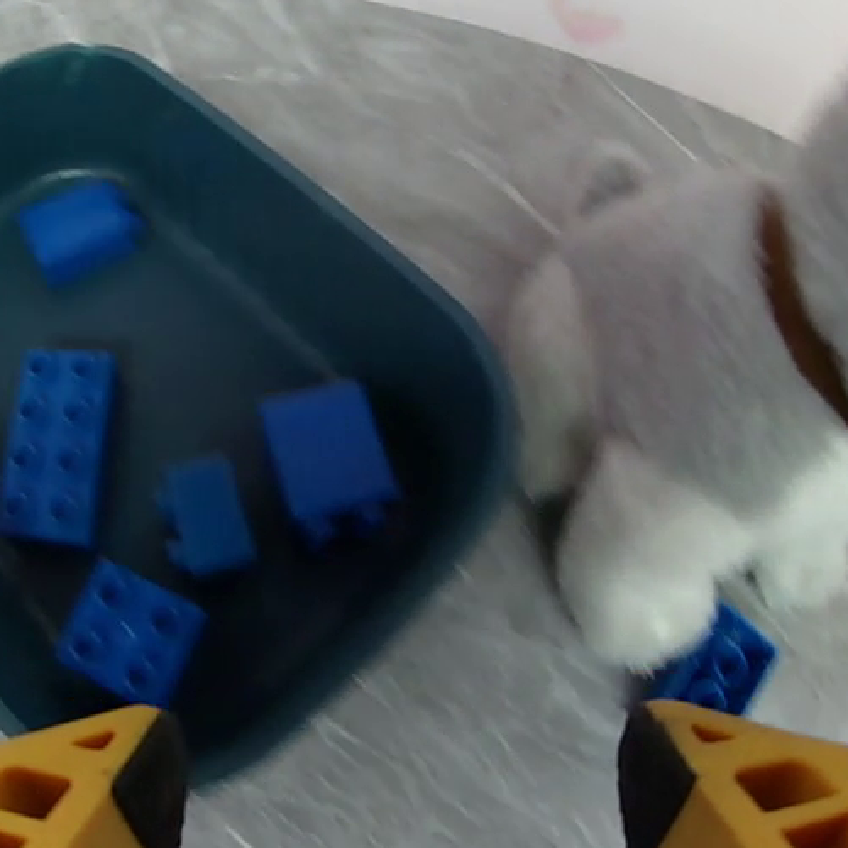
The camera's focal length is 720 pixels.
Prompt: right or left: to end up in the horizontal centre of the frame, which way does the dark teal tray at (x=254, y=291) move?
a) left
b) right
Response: b

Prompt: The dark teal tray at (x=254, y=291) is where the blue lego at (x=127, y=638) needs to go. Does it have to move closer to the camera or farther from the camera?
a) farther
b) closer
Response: a

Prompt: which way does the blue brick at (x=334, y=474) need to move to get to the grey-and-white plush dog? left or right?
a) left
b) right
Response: b

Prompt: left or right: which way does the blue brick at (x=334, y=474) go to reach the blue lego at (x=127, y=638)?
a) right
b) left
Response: b

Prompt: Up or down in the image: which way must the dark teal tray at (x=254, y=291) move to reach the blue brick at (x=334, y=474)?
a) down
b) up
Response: a

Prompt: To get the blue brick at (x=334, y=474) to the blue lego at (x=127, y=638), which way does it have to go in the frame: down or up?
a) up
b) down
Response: b

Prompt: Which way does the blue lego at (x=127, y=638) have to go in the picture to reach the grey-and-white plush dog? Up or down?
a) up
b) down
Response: a

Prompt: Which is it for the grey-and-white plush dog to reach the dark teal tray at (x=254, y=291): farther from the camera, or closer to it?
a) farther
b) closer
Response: a

